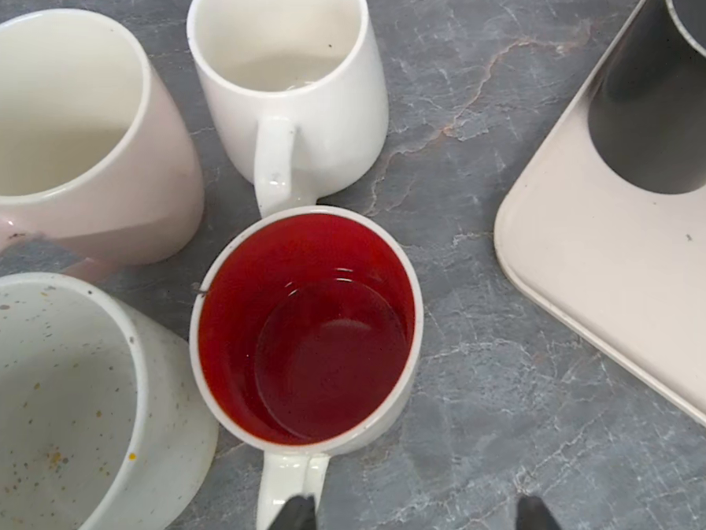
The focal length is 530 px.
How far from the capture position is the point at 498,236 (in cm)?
27.0

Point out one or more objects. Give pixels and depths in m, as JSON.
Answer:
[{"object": "red-lined mug", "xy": [311, 325], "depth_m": 0.273}]

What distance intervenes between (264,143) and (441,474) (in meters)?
0.16

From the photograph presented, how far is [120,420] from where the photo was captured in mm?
270

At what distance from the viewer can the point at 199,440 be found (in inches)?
8.94

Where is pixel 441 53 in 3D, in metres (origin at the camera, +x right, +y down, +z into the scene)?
(0.058, -0.128, 0.327)

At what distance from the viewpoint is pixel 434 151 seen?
1.000 feet

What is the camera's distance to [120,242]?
24.5cm

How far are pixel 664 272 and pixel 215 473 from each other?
0.24 m

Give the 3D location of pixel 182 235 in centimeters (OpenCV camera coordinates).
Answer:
(-8.5, -1.5, 28.3)

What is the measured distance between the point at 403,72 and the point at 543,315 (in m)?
0.16

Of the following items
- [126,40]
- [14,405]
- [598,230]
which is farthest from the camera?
[598,230]

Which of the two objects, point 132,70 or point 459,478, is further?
point 459,478

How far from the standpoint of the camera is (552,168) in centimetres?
29.1

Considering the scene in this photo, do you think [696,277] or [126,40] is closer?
[126,40]

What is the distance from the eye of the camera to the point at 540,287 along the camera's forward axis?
271 millimetres

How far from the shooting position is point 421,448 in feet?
0.84

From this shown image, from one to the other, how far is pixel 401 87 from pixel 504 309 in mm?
143
